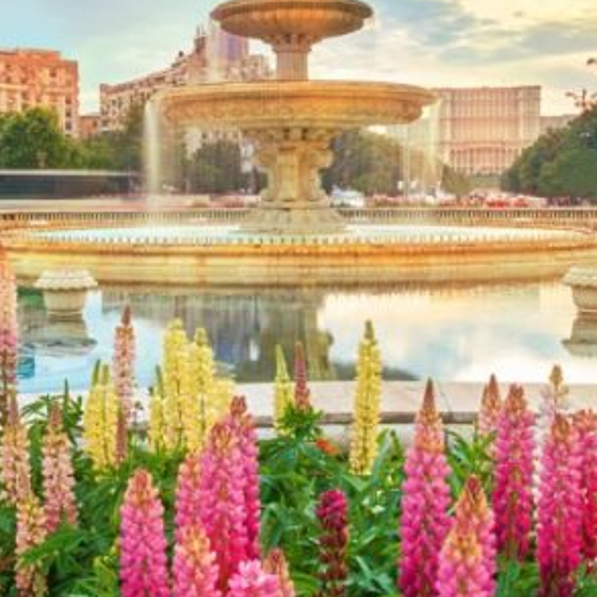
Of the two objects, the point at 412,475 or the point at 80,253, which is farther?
the point at 80,253

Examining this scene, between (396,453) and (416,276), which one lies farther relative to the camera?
(416,276)

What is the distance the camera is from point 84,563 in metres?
3.76

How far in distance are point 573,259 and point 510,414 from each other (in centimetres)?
1855

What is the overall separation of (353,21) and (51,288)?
514 inches

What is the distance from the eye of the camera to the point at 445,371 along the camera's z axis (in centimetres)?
1114

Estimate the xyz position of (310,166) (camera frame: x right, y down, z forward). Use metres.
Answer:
(0.27, -3.04, 25.46)

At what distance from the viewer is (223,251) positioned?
18.1m

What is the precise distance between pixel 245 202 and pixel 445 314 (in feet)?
137

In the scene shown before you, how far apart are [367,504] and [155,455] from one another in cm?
83

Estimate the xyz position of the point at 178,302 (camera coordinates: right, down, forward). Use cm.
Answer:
(-180, 6, 1650)

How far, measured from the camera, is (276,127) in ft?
79.8

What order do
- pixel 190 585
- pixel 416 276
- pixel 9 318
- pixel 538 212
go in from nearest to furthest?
pixel 190 585, pixel 9 318, pixel 416 276, pixel 538 212

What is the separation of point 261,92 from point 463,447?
18841 mm

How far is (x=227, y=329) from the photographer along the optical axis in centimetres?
1402

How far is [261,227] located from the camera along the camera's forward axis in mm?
24980

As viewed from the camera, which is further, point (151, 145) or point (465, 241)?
point (151, 145)

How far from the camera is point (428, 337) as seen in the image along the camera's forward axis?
43.6ft

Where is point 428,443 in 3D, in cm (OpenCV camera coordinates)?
(29, 32, 250)

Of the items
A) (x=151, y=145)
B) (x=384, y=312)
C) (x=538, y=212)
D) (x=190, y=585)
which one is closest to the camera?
(x=190, y=585)

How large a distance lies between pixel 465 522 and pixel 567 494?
38.3 inches

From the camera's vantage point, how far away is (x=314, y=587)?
286 cm

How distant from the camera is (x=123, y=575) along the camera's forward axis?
2.42 meters
